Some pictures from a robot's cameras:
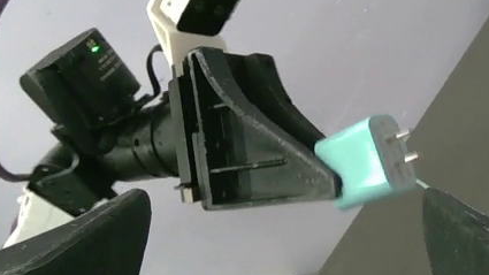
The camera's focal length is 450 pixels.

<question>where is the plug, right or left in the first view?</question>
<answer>right</answer>
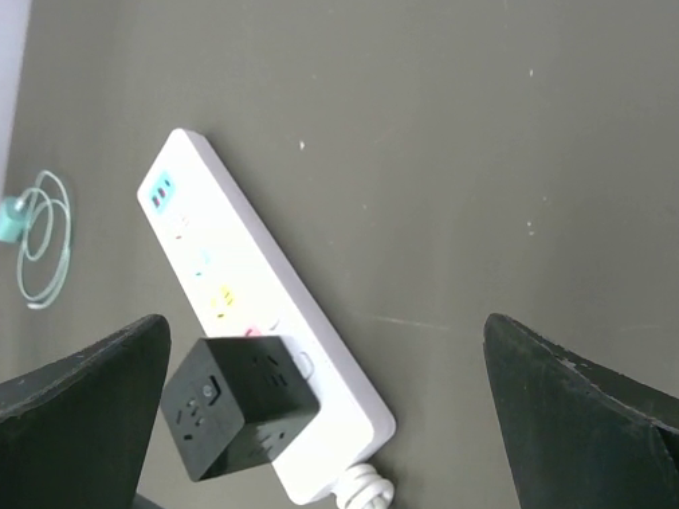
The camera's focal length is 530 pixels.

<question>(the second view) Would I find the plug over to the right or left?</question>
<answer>left</answer>
